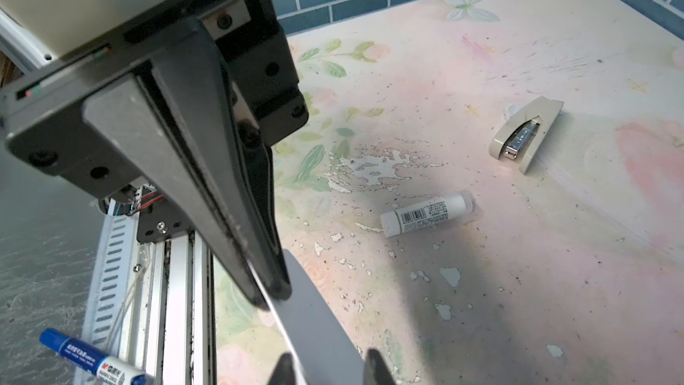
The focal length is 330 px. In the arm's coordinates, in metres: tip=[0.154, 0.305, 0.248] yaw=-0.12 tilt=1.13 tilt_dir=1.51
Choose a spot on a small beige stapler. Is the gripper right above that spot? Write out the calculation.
Small beige stapler: pixel (519, 136)
Where the gripper would land: (321, 368)
Offset right in the image: about 0.212 m
Offset up in the image: about 0.261 m
Image right, in the arm's axes = (cos(yaw), sin(yaw)) = (cos(-0.12), sin(-0.12)) = (0.993, -0.120)
Image up, in the arm's axes = (-sin(yaw), cos(yaw)) = (0.120, 0.993)
Move = offset right * image right + offset up * image up = 0.212 * (0.993, -0.120) + 0.261 * (0.120, 0.993) = (0.242, 0.234) m
Target = tip + move = (0.154, 0.305) + (0.242, 0.234) = (0.396, 0.539) m
Distance to move = sqrt(0.242^2 + 0.234^2) = 0.337 m
Lined up (within 0.02 m)? 0.337 >= 0.02, so no
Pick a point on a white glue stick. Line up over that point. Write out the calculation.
White glue stick: pixel (438, 209)
Where the gripper would land: (321, 368)
Offset right in the image: about 0.101 m
Offset up in the image: about 0.175 m
Image right, in the arm's axes = (cos(yaw), sin(yaw)) = (cos(-0.12), sin(-0.12)) = (0.993, -0.120)
Image up, in the arm's axes = (-sin(yaw), cos(yaw)) = (0.120, 0.993)
Move = offset right * image right + offset up * image up = 0.101 * (0.993, -0.120) + 0.175 * (0.120, 0.993) = (0.121, 0.162) m
Target = tip + move = (0.154, 0.305) + (0.121, 0.162) = (0.275, 0.467) m
Distance to move = sqrt(0.121^2 + 0.162^2) = 0.202 m
Lined up before the move (within 0.02 m)? 0.202 >= 0.02, so no
